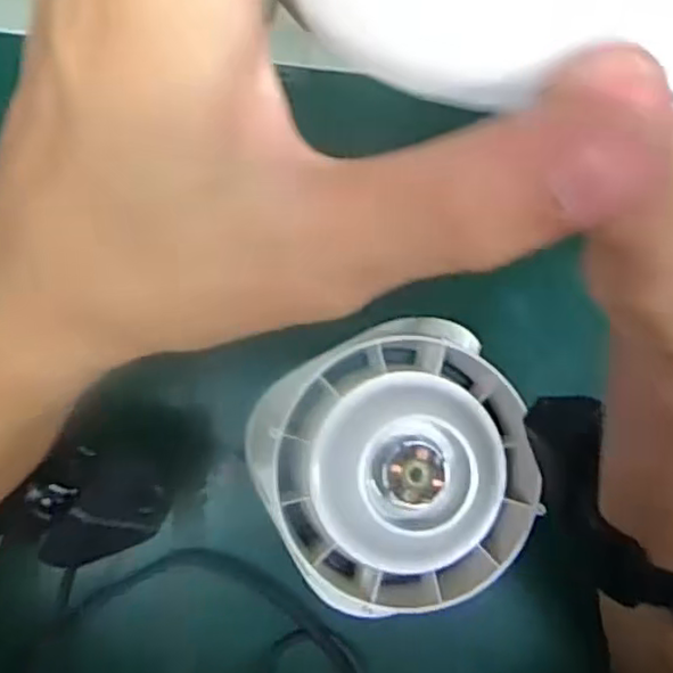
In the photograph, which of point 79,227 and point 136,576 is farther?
point 136,576

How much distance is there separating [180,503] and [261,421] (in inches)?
2.33

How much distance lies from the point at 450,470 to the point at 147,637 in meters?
0.177

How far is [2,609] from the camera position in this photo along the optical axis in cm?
36.3

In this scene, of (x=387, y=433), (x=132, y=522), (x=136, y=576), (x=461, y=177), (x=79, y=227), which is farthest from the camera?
(x=136, y=576)

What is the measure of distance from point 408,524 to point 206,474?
114mm

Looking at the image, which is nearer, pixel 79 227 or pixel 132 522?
pixel 79 227

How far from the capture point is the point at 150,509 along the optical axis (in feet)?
0.849

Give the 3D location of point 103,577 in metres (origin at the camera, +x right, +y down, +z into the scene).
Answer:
(-0.116, 0.121, 0.379)

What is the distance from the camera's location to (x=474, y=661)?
1.320ft

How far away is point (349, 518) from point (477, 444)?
0.070 metres

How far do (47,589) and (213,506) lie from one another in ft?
0.286

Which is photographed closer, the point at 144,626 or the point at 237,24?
the point at 237,24

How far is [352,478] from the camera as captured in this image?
34.6 centimetres

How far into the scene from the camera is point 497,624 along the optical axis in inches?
16.11

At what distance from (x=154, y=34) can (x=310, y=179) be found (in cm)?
3.1

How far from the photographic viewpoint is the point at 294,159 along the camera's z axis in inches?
4.81

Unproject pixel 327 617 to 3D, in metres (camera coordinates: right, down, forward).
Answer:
(-0.005, 0.145, 0.387)

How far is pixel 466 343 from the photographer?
375mm

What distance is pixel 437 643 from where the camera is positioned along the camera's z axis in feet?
1.315

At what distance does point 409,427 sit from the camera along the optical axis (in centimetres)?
34.9

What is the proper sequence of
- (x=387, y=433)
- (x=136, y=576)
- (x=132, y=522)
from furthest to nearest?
(x=136, y=576) → (x=387, y=433) → (x=132, y=522)

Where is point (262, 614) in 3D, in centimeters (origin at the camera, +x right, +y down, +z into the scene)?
(-3.8, 14.3, 38.7)
